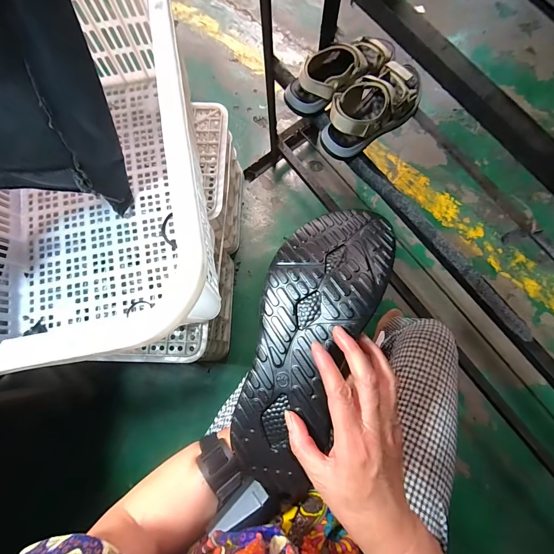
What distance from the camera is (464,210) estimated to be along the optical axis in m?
1.079

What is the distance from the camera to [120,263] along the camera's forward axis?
0.728m

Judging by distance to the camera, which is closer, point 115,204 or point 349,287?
point 349,287

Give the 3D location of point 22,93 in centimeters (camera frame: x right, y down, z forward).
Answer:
(-36.7, -26.5, 43.7)

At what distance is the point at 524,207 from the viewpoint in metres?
1.100

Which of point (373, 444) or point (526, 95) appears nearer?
point (373, 444)

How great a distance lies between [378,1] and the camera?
400mm

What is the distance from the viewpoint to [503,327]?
1.987 feet

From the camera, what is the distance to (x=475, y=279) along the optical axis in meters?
0.621

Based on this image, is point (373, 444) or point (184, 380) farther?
point (184, 380)

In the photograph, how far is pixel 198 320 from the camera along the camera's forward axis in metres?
0.668

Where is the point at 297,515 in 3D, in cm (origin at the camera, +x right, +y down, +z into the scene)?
(2.2, 25.4, 32.2)

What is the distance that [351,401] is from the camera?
0.778ft

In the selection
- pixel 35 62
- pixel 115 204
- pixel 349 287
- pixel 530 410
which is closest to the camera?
pixel 349 287

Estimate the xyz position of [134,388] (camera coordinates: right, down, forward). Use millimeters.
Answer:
(-443, 346, 940)

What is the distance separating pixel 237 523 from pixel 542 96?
67.33 inches

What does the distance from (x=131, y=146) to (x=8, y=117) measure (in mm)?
349

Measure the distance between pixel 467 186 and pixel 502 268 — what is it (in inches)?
12.33

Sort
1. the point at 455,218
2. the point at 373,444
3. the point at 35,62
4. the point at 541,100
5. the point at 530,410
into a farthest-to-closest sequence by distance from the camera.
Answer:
the point at 541,100 → the point at 455,218 → the point at 530,410 → the point at 35,62 → the point at 373,444

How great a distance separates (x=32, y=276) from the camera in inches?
28.23

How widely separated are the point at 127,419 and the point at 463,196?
1366 millimetres

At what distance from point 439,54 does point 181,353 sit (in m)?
0.699

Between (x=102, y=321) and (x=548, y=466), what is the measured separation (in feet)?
4.231
